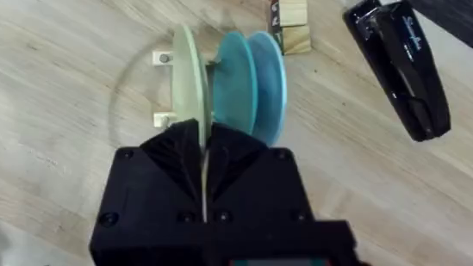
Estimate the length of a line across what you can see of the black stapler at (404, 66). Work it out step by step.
True span ~ 6.3 cm
Endpoints: (379, 81), (431, 51)
Span in pixels = sqrt((431 - 379)**2 + (81 - 51)**2) = 60 px
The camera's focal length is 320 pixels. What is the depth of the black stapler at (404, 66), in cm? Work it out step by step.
Distance from the camera = focal length * true span / span in pixels = 320 * 6.3 / 60 = 33.6 cm
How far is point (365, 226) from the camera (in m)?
0.400
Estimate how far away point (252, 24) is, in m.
0.358
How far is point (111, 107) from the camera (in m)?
0.355
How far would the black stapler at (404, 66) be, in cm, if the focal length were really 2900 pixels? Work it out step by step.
Distance from the camera = focal length * true span / span in pixels = 2900 * 6.3 / 60 = 304.5 cm
